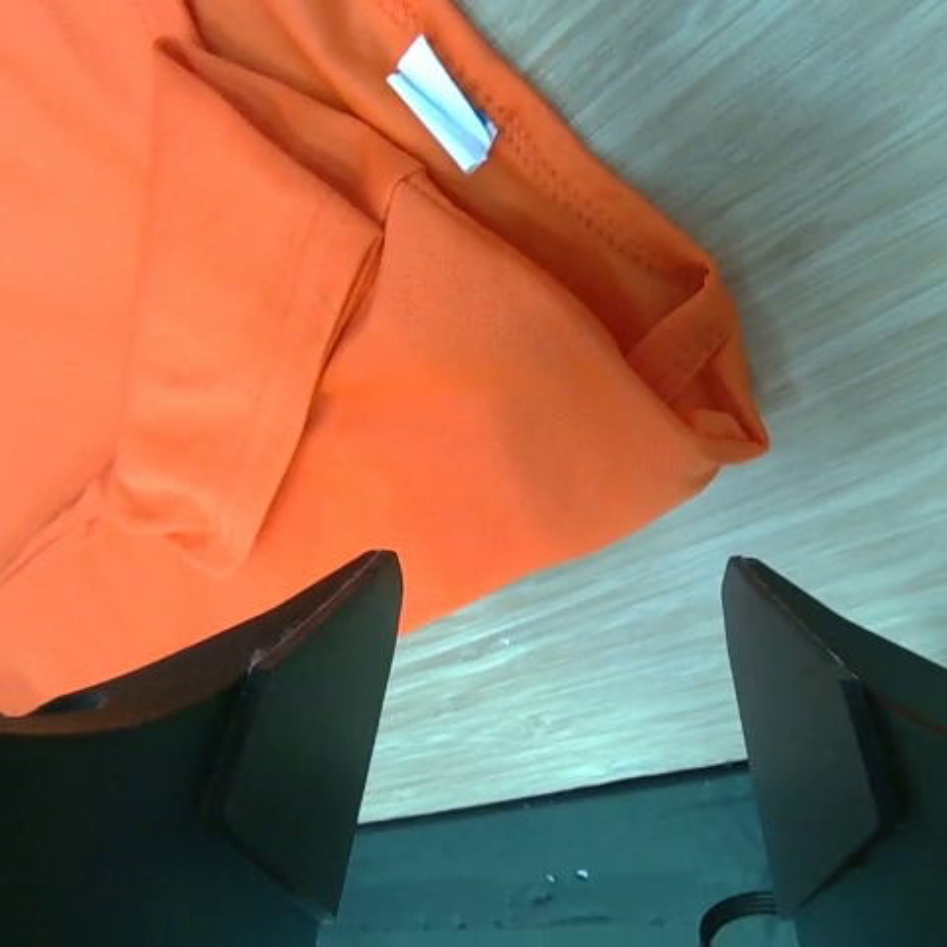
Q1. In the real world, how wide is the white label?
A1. The white label: about 0.010 metres.

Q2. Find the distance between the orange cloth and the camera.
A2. The depth is 0.203 metres.

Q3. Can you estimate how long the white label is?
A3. Estimated 0.026 metres.

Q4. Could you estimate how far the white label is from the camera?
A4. That's 0.160 metres.

